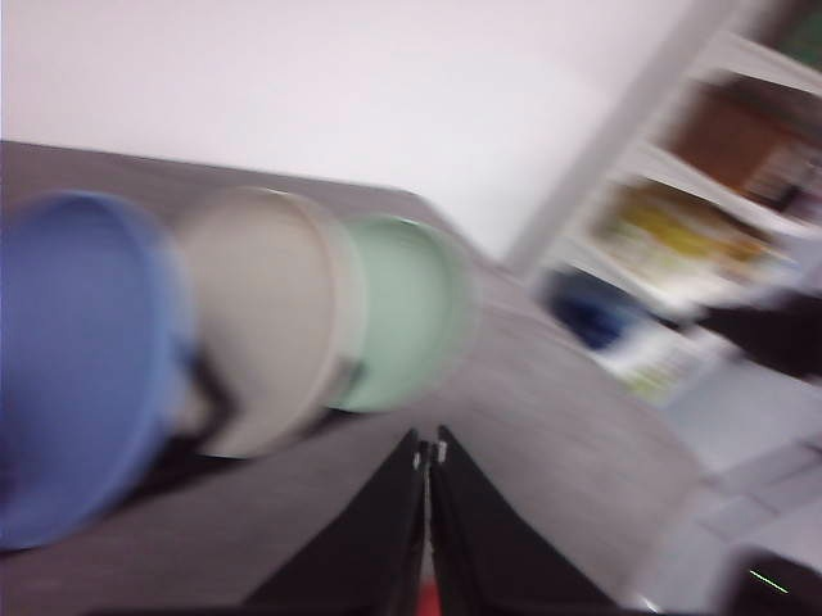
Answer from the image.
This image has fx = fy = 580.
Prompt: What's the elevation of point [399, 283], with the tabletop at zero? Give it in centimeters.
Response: 11.7 cm.

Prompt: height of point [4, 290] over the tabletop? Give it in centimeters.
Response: 8.3 cm.

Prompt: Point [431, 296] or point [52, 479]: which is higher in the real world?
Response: Point [431, 296].

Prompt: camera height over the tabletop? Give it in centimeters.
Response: 38.7 cm.

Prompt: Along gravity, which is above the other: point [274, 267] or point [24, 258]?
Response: Point [274, 267].

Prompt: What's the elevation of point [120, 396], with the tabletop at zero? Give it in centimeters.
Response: 10.6 cm.

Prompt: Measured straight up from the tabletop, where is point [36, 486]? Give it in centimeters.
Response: 3.6 cm.

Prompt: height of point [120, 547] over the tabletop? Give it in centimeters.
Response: 0.0 cm.

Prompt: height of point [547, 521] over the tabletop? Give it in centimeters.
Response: 0.0 cm.

